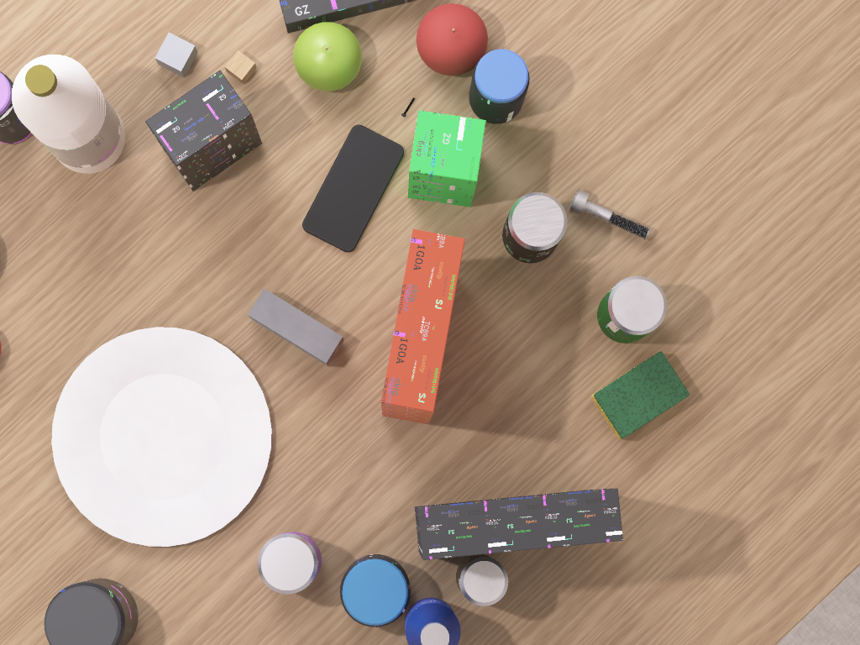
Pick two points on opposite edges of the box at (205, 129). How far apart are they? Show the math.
Physical size: about 9.9 cm
Edge pixels: (168, 156), (243, 104)
Size in pixels = sqrt((243 - 168)^2 + (156 - 104)^2) = 91 px
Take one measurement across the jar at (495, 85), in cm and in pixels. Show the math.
Physical size: about 6.2 cm
Edge pixels: (472, 79), (526, 93)
Size in pixels = sqrt((526 - 472)^2 + (93 - 79)^2) = 56 px
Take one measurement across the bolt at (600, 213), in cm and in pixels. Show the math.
Physical size: about 9.7 cm
Edge pixels: (572, 200), (647, 234)
Size in pixels = sqrt((647 - 572)^2 + (234 - 200)^2) = 82 px
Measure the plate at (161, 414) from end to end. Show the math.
Physical size: about 25.2 cm
Edge pixels: (161, 327), (161, 546)
Size in pixels = 546 - 327 = 219 px
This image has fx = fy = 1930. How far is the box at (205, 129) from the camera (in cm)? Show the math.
Depth = focal length * physical size / size in pixels = 1930 * 9.9 / 91 = 210.0 cm
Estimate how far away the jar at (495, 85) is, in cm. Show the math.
Depth = focal length * physical size / size in pixels = 1930 * 6.2 / 56 = 213.7 cm
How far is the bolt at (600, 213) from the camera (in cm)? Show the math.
Depth = focal length * physical size / size in pixels = 1930 * 9.7 / 82 = 228.3 cm
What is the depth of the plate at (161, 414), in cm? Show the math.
Depth = focal length * physical size / size in pixels = 1930 * 25.2 / 219 = 222.1 cm
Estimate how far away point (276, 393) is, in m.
2.244
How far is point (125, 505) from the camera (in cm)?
221.9
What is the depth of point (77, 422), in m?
2.225
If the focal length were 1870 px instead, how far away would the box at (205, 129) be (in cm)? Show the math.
Depth = focal length * physical size / size in pixels = 1870 * 9.9 / 91 = 203.4 cm
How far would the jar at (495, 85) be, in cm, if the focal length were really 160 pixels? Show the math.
Depth = focal length * physical size / size in pixels = 160 * 6.2 / 56 = 17.7 cm
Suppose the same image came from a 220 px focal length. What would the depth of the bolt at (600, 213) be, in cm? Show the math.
Depth = focal length * physical size / size in pixels = 220 * 9.7 / 82 = 26.0 cm
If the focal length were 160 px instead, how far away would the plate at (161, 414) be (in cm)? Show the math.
Depth = focal length * physical size / size in pixels = 160 * 25.2 / 219 = 18.4 cm
